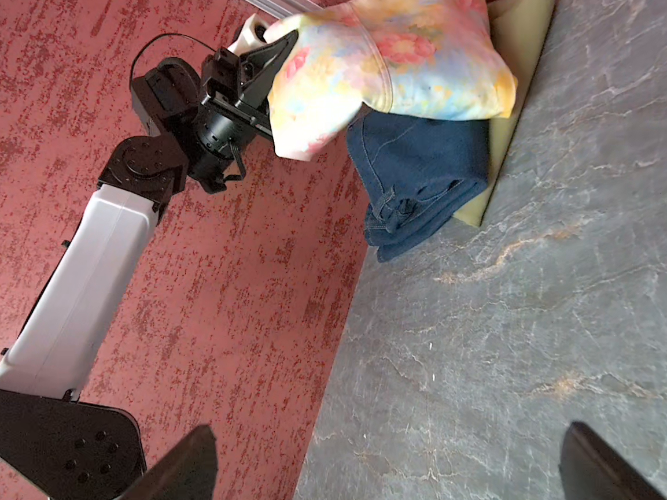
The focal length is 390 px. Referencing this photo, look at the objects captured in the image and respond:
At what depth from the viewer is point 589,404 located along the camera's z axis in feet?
0.724

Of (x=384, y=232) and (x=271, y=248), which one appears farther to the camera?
(x=271, y=248)

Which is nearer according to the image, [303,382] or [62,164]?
[62,164]

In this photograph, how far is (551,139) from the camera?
30.4cm

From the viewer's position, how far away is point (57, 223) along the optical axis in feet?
1.825

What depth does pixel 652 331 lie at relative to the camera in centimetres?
19.6

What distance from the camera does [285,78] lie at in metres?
0.368

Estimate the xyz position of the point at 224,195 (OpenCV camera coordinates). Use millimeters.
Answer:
(-160, -79, 612)

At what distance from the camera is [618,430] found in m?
0.201

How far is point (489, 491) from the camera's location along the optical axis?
27.4cm

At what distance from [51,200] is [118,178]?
208 mm

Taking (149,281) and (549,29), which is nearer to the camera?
(549,29)

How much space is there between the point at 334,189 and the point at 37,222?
39.8 cm

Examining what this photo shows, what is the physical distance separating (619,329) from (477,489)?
6.01 inches

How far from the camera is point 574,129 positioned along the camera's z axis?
0.283 meters

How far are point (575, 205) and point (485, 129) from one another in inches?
4.72

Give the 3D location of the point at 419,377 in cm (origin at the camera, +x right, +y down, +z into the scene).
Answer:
(8.8, 11.9, 39.2)
